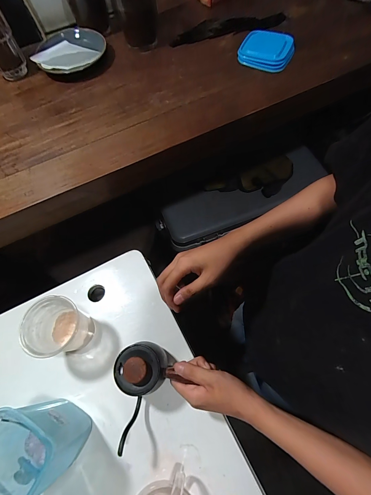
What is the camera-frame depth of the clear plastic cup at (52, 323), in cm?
43.4
